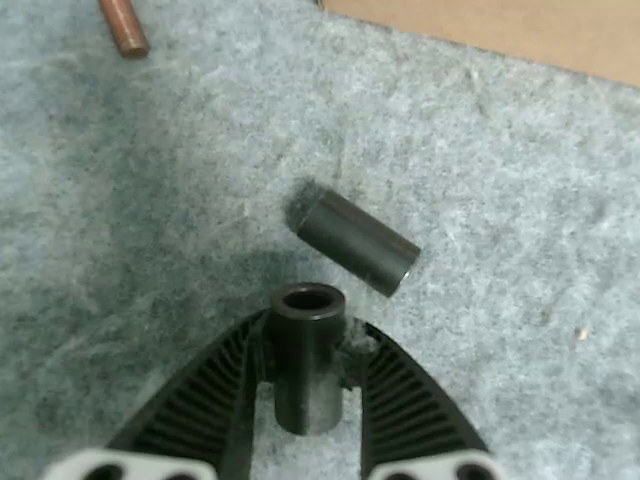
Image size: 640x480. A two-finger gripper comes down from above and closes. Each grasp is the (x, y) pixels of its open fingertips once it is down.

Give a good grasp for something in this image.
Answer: [[318, 301], [391, 194]]

